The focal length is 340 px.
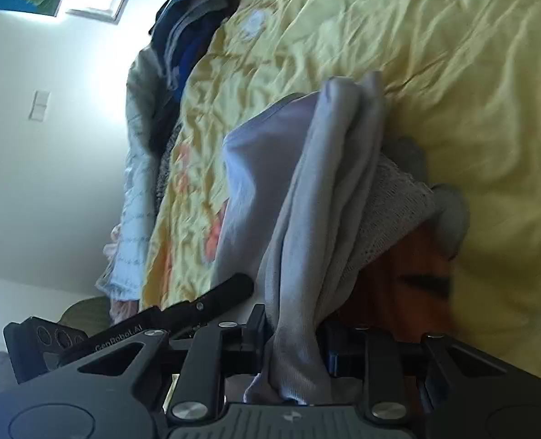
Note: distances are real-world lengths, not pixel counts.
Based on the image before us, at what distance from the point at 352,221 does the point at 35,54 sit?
213.7 cm

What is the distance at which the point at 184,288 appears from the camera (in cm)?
43.6

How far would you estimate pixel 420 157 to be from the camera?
15.3 centimetres

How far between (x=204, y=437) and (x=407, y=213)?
10.5 cm

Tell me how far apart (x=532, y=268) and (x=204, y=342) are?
114mm

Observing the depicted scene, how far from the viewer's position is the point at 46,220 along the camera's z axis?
1790 mm

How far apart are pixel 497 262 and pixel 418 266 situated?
40 millimetres

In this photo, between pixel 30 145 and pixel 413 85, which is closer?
pixel 413 85

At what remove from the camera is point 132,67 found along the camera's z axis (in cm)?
99.9

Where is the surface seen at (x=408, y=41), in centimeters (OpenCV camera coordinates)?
(7.9, -10.6, 16.8)

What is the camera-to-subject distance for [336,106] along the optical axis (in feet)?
0.42

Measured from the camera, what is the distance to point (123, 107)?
5.825 feet

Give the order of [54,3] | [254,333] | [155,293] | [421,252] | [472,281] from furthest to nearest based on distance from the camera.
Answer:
[54,3] > [155,293] > [421,252] > [472,281] > [254,333]

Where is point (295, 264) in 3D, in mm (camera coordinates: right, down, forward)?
(8, 15, 115)

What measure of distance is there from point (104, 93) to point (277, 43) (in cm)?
176.9

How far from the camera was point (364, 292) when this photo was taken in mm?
169

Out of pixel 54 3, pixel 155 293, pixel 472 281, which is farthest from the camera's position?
pixel 54 3

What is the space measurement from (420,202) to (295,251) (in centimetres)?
5.4

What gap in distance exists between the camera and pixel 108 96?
1716mm

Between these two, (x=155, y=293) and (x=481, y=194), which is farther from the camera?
(x=155, y=293)

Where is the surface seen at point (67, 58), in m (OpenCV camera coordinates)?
(-1.175, -0.926, 1.529)

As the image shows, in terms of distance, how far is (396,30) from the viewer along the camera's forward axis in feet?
0.58
